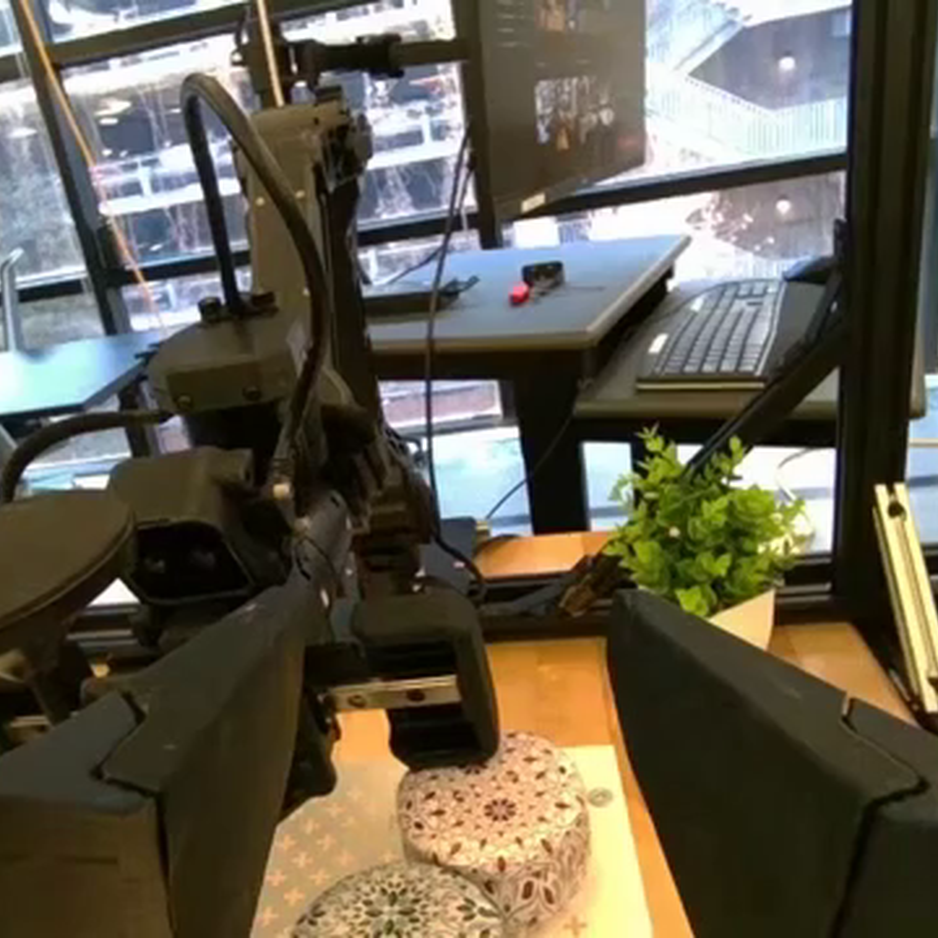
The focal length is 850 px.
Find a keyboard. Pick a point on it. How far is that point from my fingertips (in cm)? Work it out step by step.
Where the fingertips would meet: pixel (453, 624), depth ≈ 11.0 cm
Keyboard: pixel (712, 342), depth ≈ 104.0 cm
Forward = object depth − fingertip depth = 104.0 − 11.0 = 93.0 cm
Right of the fingertips ≈ 40.7 cm
Down from the fingertips ≈ -18.5 cm
Distance = √(forward² + right² + down²) = √(93.0² + 40.7² + (-18.5)²) = 103.2 cm
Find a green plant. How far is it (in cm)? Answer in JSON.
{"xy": [699, 545], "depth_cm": 55.4}
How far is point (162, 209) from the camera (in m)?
3.365
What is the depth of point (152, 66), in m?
3.165
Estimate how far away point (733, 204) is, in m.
3.169
